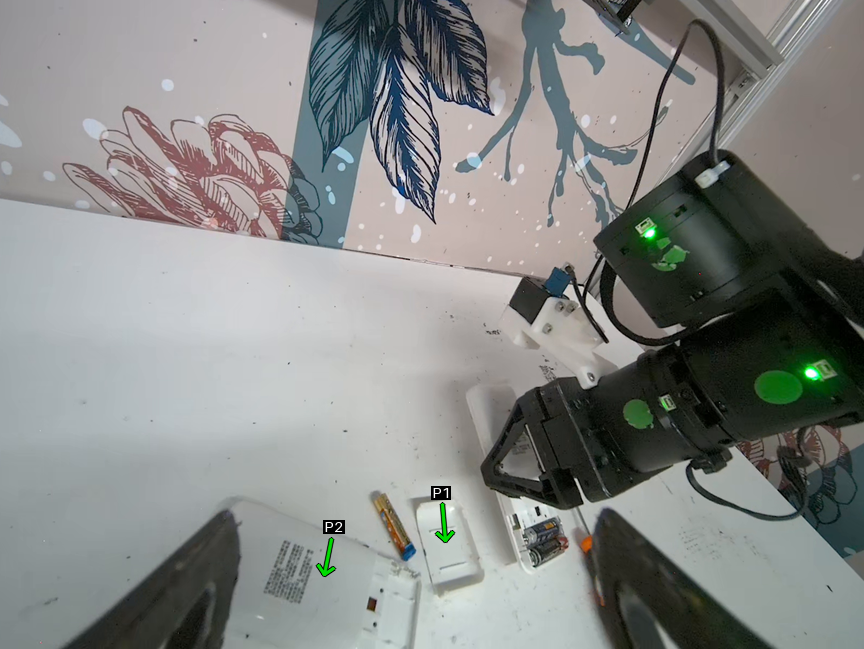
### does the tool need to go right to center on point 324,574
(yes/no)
No.

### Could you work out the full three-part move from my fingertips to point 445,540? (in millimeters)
25 right, 167 down, 108 forward

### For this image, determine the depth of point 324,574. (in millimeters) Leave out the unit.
210

